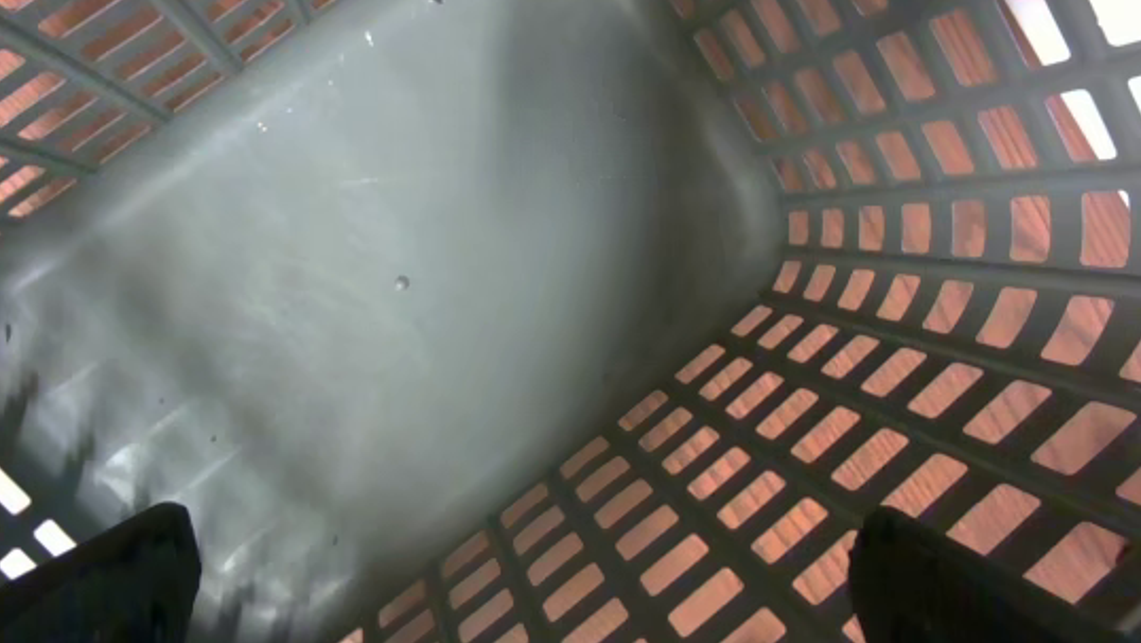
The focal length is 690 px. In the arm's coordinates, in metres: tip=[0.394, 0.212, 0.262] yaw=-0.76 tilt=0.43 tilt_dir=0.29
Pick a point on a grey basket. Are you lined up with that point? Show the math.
Grey basket: at (902, 83)
Spot straight below the gripper: (402, 324)
Gap right in the image ~ 0.178 m
Gap up in the image ~ 0.102 m
Image right, in the arm's axes = (cos(yaw), sin(yaw)) = (cos(-0.76), sin(-0.76)) = (0.725, -0.689)
Image up, in the arm's axes = (-sin(yaw), cos(yaw)) = (0.689, 0.725)
Move = gap right * image right + gap up * image up = 0.178 * (0.725, -0.689) + 0.102 * (0.689, 0.725) = (0.199, -0.049) m
Goal = tip + move = (0.394, 0.212) + (0.199, -0.049) = (0.593, 0.163) m
Distance to move = sqrt(0.199**2 + (-0.049)**2) = 0.205 m
Lined up (within 0.02 m)? 0.205 >= 0.02, so no
